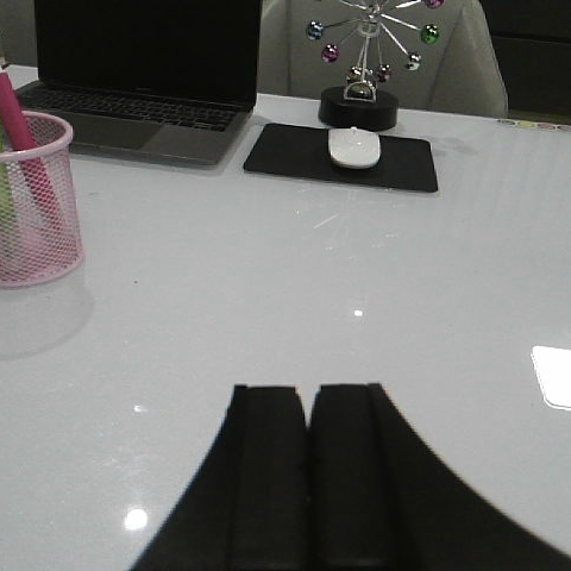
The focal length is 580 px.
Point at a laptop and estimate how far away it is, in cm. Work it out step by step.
Position in the image: (150, 77)
Edge pixels: (38, 71), (255, 83)
Apparent size = sqrt((255 - 38)^2 + (83 - 71)^2) = 217 px
True size: about 29.8 cm
Depth = focal length * true size / apparent size = 580 * 29.8 / 217 = 79.6 cm
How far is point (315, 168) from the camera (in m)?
0.64
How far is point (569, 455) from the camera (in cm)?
32.2
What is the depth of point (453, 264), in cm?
48.6
